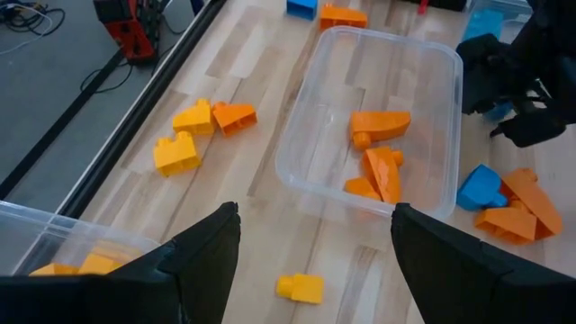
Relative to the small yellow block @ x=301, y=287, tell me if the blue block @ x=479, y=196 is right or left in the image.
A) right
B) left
A
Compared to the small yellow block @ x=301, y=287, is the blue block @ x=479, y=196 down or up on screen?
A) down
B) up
B
